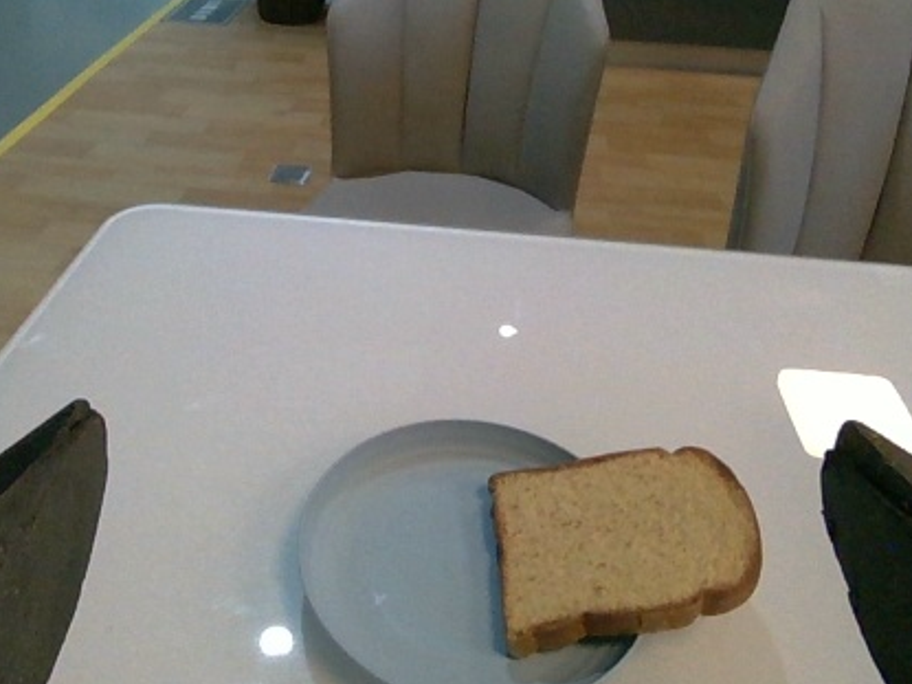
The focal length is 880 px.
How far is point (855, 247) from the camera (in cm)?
126.4
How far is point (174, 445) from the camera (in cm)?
59.6
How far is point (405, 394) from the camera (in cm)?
64.6
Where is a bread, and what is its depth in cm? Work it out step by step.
Position in the image: (618, 542)
Edges: (500, 566), (757, 522)
Size in the image = √((757 − 500)² + (566 − 522)²) = 261 px
Real size ≈ 14.0 cm
Depth = focal length × real size ÷ size in the image = 880 × 14.0 ÷ 261 = 47.2 cm
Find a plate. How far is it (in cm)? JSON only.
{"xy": [398, 568], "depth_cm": 50.4}
